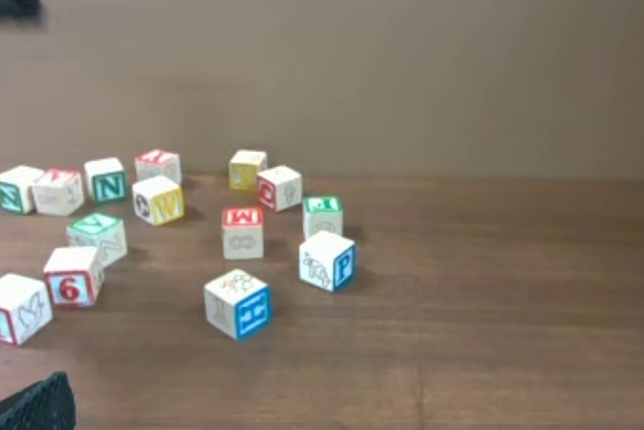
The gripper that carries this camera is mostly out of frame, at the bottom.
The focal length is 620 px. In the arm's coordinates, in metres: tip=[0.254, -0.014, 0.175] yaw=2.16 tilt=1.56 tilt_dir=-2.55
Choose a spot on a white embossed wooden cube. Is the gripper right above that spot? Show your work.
White embossed wooden cube: pixel (239, 218)
Going straight down, the gripper lands: below the image
Offset right in the image ≈ -0.097 m
Offset up in the image ≈ 0.357 m
Image right, in the arm's axes = (cos(yaw), sin(yaw)) = (cos(2.16), sin(2.16)) = (-0.556, 0.831)
Image up, in the arm's axes = (-sin(yaw), cos(yaw)) = (-0.831, -0.556)
Move = offset right × image right + offset up × image up = -0.097 × (-0.556, 0.831) + 0.357 × (-0.831, -0.556) = (-0.243, -0.279) m
New position = tip + move = (0.254, -0.014) + (-0.243, -0.279) = (0.011, -0.293) m
Distance to move = √((-0.243)² + (-0.279)²) = 0.370 m
Lined up (within 0.02 m)? 0.370 ≥ 0.02, so no
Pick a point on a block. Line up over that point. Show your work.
Block: pixel (12, 309)
Going straight down, the gripper lands: below the image
Offset right in the image ≈ -0.211 m
Offset up in the image ≈ 0.232 m
Image right, in the arm's axes = (cos(yaw), sin(yaw)) = (cos(2.16), sin(2.16)) = (-0.556, 0.831)
Image up, in the arm's axes = (-sin(yaw), cos(yaw)) = (-0.831, -0.556)
Move = offset right × image right + offset up × image up = -0.211 × (-0.556, 0.831) + 0.232 × (-0.831, -0.556) = (-0.075, -0.304) m
New position = tip + move = (0.254, -0.014) + (-0.075, -0.304) = (0.179, -0.318) m
Distance to move = √((-0.075)² + (-0.304)²) = 0.313 m
Lined up before the move (within 0.02 m)? 0.313 ≥ 0.02, so no
